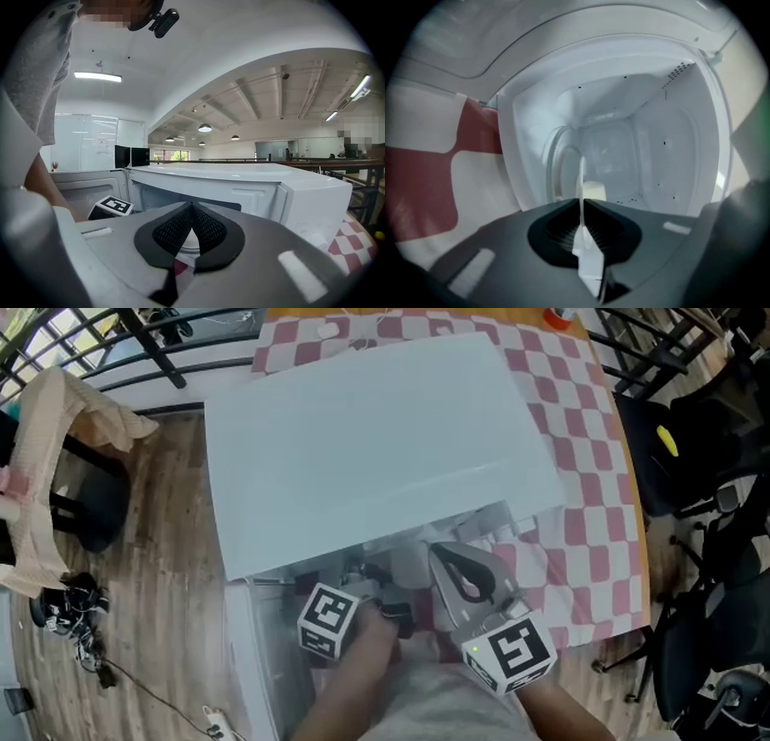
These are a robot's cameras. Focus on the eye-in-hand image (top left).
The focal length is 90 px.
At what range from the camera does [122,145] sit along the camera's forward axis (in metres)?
2.49

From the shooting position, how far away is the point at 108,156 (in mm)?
2220

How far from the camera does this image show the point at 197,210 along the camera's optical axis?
0.307 ft

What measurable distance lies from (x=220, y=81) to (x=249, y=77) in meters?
2.18

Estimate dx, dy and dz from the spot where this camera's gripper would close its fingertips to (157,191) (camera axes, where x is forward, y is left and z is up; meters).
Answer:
(0.240, 0.140, -0.097)

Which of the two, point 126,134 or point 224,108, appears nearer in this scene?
point 126,134

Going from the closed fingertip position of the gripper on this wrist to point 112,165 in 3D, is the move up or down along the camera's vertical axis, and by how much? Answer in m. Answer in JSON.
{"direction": "down", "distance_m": 0.279}

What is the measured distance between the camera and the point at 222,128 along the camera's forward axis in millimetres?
5130

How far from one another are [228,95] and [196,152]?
11.723 ft

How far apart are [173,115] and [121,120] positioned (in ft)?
6.09

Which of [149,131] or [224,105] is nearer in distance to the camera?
[149,131]

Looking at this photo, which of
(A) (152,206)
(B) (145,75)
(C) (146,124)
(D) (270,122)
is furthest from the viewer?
(D) (270,122)

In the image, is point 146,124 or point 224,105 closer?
point 146,124

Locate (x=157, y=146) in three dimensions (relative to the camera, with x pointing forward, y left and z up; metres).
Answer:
(4.681, 1.873, 0.430)

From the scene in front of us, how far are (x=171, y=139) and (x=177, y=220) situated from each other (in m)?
5.02

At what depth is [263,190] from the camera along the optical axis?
85 mm

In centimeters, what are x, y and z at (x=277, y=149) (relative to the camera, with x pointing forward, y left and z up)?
(376.4, -444.9, 29.7)

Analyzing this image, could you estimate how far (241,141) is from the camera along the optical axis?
4.63 metres

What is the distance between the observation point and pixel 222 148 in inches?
200.20

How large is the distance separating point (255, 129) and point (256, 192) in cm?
560.6

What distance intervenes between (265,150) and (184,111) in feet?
15.36

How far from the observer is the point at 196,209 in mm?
96

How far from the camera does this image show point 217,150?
519.2 centimetres

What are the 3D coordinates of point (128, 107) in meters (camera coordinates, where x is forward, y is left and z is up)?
(2.461, 2.177, 1.600)

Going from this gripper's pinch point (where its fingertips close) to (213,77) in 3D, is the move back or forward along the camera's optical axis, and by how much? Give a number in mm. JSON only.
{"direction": "forward", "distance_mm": 985}

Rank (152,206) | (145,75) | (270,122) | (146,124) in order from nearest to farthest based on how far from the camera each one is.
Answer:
1. (152,206)
2. (145,75)
3. (146,124)
4. (270,122)

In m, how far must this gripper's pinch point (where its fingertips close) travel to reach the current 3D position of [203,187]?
0.03
